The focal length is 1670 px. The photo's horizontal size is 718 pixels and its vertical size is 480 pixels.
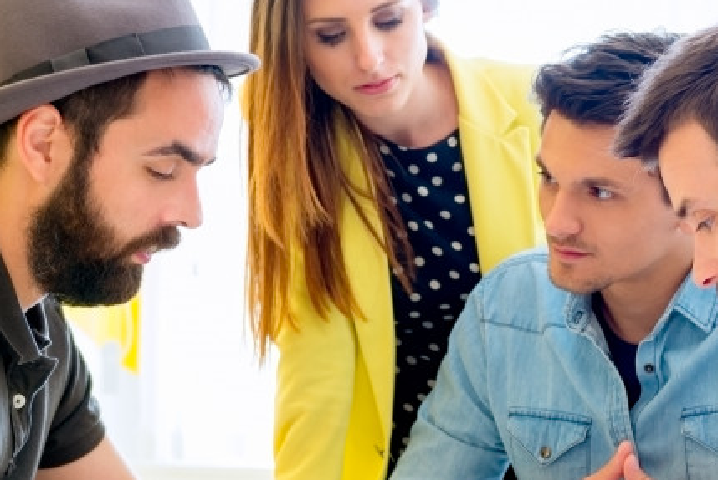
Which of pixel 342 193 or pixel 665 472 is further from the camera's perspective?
pixel 342 193

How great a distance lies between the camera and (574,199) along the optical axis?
201 cm

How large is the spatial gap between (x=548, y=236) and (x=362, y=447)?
621 millimetres

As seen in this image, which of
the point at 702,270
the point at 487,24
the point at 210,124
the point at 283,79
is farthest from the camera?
the point at 487,24

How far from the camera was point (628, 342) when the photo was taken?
2.06 meters

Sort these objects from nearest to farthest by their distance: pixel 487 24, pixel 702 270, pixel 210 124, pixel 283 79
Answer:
pixel 702 270
pixel 210 124
pixel 283 79
pixel 487 24

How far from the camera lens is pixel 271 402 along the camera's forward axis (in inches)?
153

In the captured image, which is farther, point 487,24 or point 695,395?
point 487,24

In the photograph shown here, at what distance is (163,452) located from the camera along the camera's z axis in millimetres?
3977

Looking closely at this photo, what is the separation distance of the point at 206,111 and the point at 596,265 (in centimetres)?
50

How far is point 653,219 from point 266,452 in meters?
2.02

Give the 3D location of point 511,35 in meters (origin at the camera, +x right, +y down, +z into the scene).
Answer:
(0.33, -0.44, 3.65)

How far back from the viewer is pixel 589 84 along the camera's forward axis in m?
2.01

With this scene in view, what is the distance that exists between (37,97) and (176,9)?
0.21 metres

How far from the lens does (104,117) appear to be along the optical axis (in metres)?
1.85

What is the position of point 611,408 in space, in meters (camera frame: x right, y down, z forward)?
(0.30, 0.20, 1.96)

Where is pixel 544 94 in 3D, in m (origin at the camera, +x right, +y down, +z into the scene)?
(0.23, -0.18, 2.08)

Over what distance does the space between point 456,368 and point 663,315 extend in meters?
0.29

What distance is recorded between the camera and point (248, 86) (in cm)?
253

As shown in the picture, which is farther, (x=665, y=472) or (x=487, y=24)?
(x=487, y=24)

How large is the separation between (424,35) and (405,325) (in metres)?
0.44

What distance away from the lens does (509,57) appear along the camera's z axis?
3636mm

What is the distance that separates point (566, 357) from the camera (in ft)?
6.62
